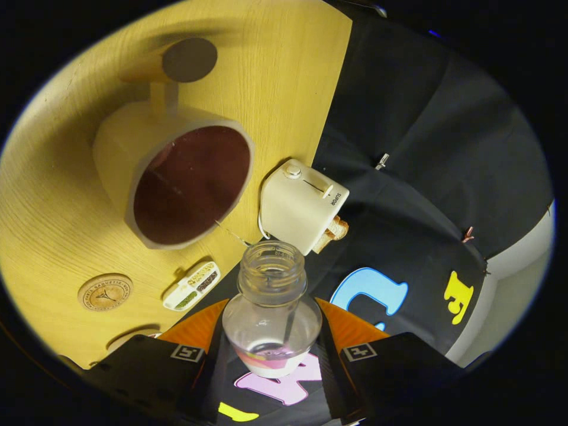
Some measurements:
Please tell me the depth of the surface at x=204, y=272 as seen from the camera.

0.355 metres

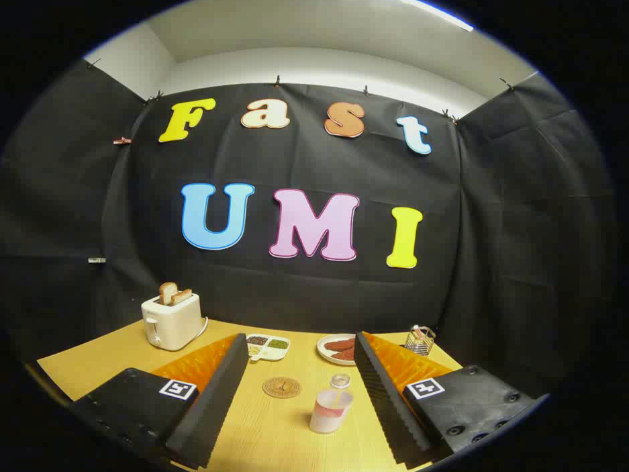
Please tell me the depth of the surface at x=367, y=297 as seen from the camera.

0.807 metres

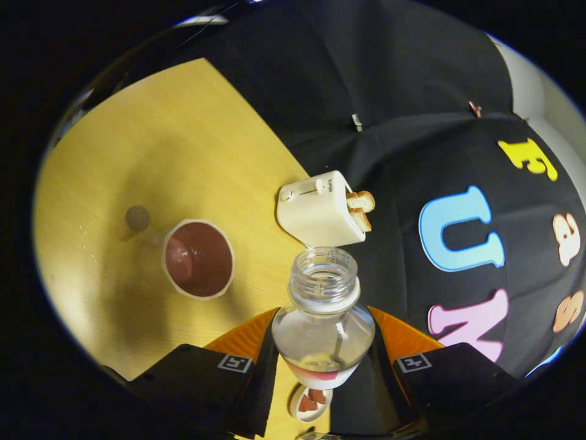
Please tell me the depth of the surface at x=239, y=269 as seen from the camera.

0.328 metres

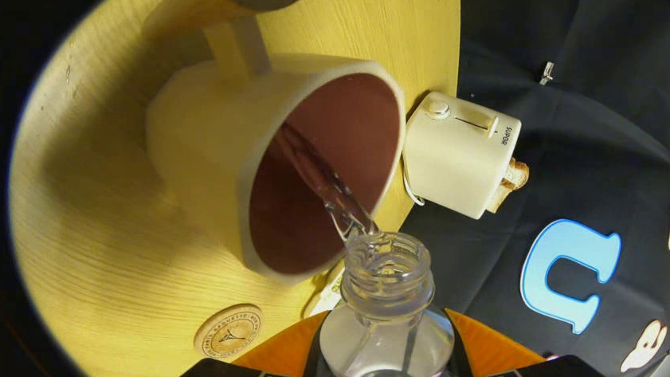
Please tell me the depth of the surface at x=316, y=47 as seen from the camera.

0.185 metres

